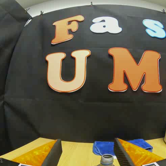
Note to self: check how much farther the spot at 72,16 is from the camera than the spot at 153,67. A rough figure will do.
17 centimeters.
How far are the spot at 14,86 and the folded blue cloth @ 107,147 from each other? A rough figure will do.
75 centimeters.
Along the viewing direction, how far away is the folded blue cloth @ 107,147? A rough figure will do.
47 centimeters.
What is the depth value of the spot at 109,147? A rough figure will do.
47 centimeters.
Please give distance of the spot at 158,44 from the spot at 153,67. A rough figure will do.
26 centimeters.
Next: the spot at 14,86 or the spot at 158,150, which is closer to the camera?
The spot at 158,150.
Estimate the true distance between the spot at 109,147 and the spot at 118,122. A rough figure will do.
18 centimeters.
